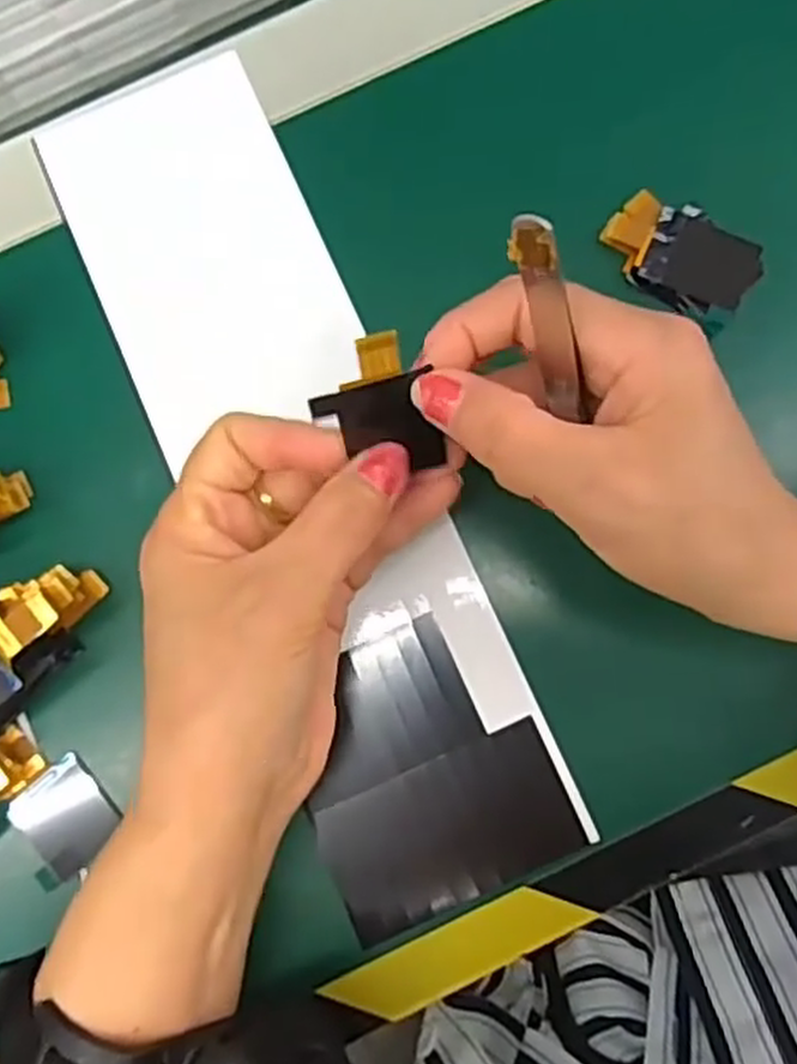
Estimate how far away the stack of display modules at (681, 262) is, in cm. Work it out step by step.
Edge pixels: (613, 213), (744, 295)
True size ≈ 5.5 cm
Apparent size = √((744 − 613)² + (295 − 213)²) = 155 px
Focal length ≈ 880 px
Depth = focal length × true size / apparent size = 880 × 5.5 / 155 = 31.2 cm
